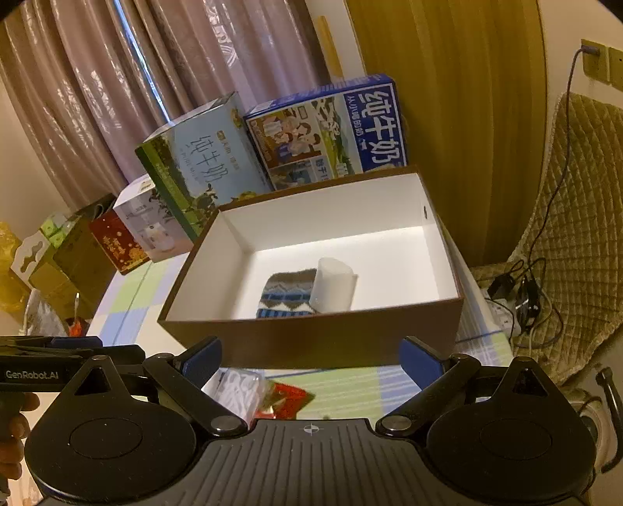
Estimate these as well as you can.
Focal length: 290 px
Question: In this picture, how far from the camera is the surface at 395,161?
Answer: It's about 0.524 metres away.

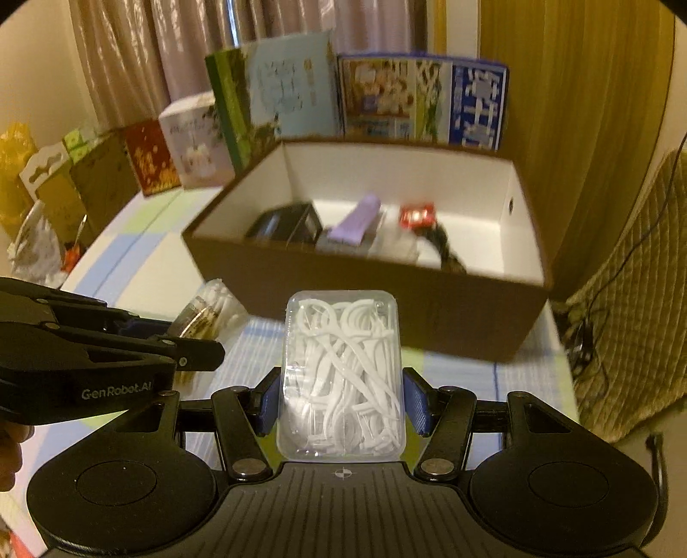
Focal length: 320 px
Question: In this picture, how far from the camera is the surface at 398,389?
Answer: It's about 0.126 metres away.

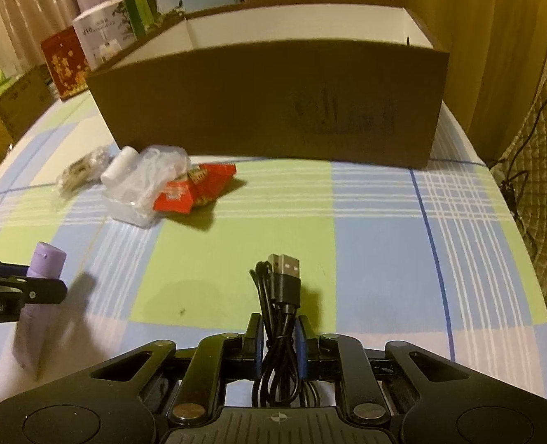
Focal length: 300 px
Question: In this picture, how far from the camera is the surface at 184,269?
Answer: It's about 0.227 metres away.

